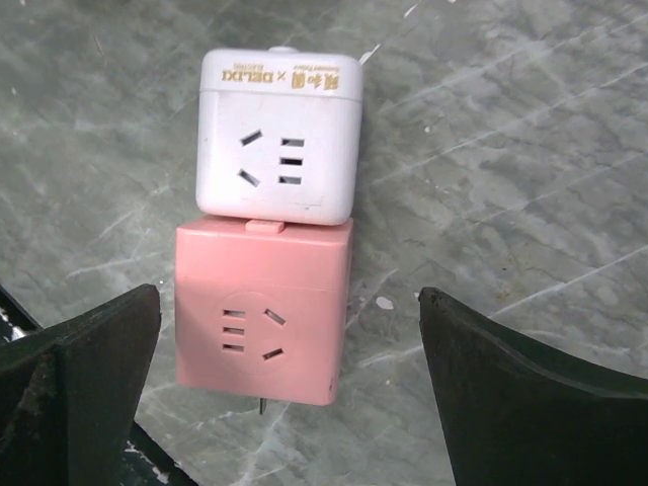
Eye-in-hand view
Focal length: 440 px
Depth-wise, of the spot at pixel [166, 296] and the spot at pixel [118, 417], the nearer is the spot at pixel [118, 417].
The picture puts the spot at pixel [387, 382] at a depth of 8.3 inches.
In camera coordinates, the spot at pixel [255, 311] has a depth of 5.8 inches.
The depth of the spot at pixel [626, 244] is 7.8 inches.
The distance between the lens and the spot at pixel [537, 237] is 7.9 inches.
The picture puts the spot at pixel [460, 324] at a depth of 4.4 inches.
